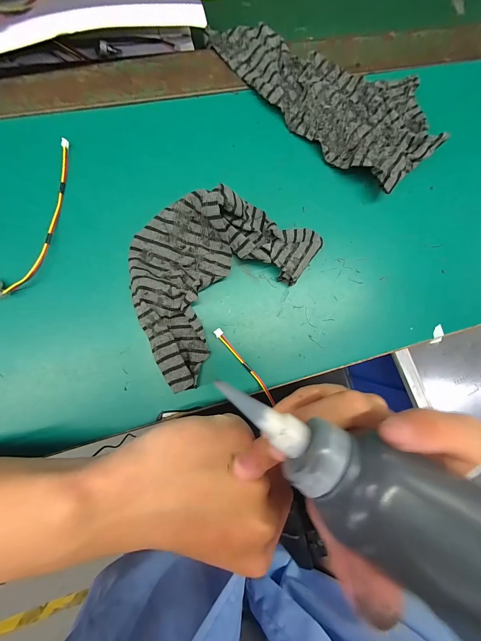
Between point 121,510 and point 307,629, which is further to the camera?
point 307,629

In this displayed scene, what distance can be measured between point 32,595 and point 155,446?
1.980m

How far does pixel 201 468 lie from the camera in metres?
0.143

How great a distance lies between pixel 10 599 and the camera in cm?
124.5

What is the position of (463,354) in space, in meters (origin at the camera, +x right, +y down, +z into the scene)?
(0.605, 0.091, 0.700)

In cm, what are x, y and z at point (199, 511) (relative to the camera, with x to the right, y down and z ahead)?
(-2.2, 10.1, 13.7)

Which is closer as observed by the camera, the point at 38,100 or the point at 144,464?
the point at 144,464

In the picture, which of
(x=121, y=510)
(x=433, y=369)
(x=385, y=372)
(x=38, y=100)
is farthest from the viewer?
(x=385, y=372)

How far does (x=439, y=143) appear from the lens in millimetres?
259

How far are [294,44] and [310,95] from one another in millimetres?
70

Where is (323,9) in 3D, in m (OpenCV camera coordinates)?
(0.102, -0.382, 0.316)

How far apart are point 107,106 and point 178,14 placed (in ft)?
0.347

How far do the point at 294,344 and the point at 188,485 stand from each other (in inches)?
6.09

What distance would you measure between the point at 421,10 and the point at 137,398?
57.6cm

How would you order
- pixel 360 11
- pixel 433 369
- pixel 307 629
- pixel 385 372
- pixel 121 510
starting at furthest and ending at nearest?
pixel 385 372
pixel 433 369
pixel 360 11
pixel 307 629
pixel 121 510

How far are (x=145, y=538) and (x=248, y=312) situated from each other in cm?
17.8

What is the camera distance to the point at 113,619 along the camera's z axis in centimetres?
18.8

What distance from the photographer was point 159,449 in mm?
148

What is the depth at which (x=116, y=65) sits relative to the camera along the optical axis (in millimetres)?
253

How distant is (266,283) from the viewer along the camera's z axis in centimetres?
25.6

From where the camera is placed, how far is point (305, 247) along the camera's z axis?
250 millimetres

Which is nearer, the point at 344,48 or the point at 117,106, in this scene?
the point at 117,106

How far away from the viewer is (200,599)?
20.9 centimetres
